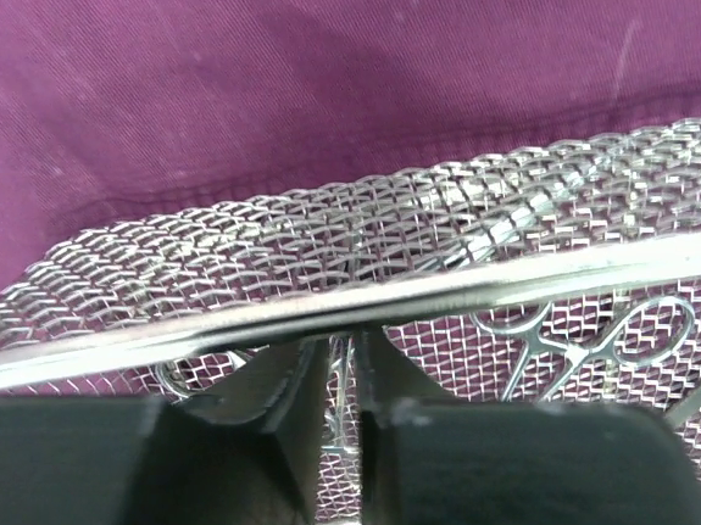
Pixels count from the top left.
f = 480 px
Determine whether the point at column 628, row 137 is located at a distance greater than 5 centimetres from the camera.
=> Yes
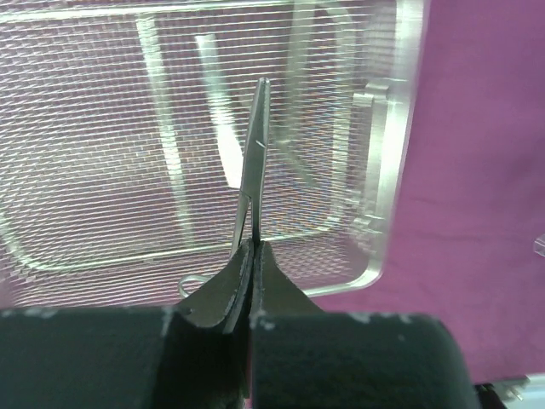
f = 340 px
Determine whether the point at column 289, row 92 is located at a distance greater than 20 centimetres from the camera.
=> Yes
